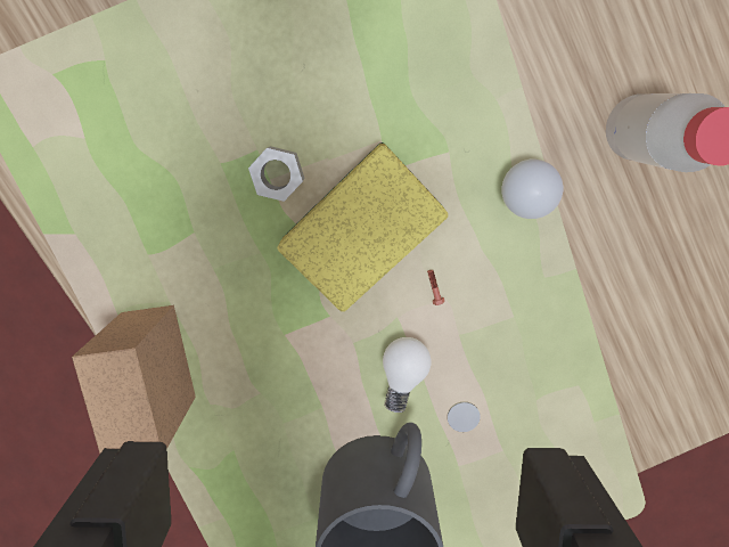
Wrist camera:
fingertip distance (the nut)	31 centimeters
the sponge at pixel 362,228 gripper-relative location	Right by 1 centimeter, then up by 0 centimeters, then forward by 28 centimeters
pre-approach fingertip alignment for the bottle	Right by 18 centimeters, then up by 7 centimeters
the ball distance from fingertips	30 centimeters
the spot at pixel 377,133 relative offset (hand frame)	Right by 2 centimeters, then up by 6 centimeters, then forward by 31 centimeters
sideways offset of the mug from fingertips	Right by 2 centimeters
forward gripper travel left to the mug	25 centimeters
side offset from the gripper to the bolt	Right by 6 centimeters
